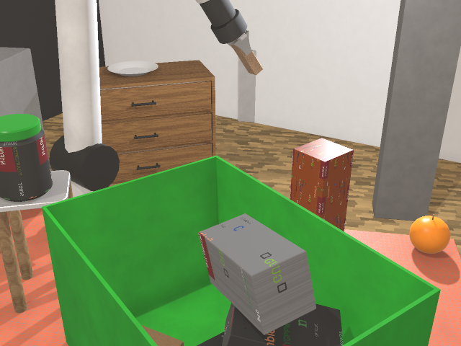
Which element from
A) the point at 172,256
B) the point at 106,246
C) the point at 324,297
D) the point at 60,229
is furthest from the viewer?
the point at 172,256

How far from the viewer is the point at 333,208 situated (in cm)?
88.6

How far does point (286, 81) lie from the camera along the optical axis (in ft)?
12.23

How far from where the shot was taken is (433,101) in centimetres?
243.7

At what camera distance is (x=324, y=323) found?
58.3 centimetres

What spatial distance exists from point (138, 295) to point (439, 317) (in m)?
0.45

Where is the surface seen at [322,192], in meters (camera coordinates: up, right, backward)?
(-0.031, 0.148, -0.847)

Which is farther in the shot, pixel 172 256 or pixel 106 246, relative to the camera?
pixel 172 256

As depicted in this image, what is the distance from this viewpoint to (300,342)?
0.55m

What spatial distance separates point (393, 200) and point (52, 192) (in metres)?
2.23

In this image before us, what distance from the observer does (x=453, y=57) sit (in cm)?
233.6

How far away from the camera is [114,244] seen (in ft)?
2.38

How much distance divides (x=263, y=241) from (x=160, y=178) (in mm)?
235

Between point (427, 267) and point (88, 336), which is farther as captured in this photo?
point (427, 267)

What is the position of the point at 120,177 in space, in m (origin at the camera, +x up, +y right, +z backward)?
(-0.022, -0.506, -2.420)

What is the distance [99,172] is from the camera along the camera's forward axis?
3.078 feet

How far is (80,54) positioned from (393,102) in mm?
1907
